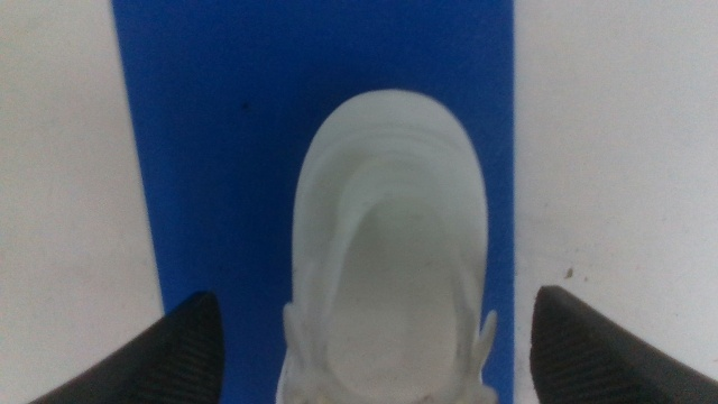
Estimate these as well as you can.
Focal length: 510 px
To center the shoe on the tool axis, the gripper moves 0.00 meters right and 0.01 meters up.
